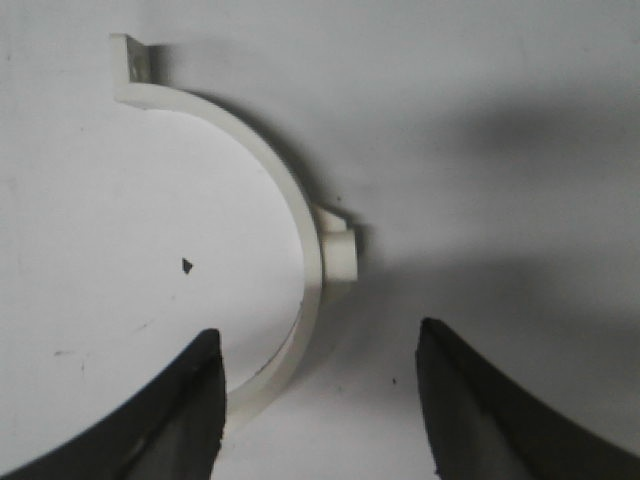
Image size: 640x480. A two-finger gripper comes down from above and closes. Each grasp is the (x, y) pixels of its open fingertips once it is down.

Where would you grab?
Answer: [[255, 210], [354, 176]]

